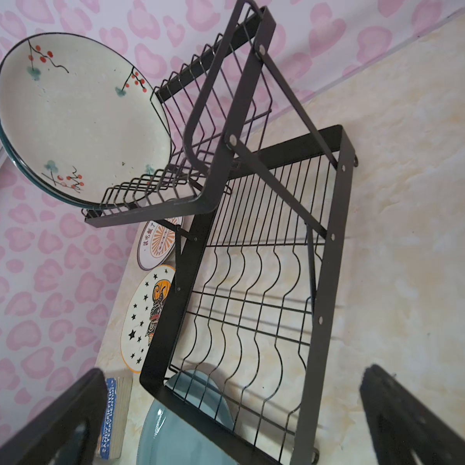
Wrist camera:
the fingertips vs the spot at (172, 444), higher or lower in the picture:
higher
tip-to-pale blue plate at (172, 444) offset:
9.1cm to the left; 38.3cm down; 16.9cm forward
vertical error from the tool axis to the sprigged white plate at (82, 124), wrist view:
5.5cm up
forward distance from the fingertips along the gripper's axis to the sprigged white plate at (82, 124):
29.2cm
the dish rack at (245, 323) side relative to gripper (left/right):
right
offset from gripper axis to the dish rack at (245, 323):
2.6cm to the right; 22.5cm down
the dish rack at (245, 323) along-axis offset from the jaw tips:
25.4cm
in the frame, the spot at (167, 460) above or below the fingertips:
below
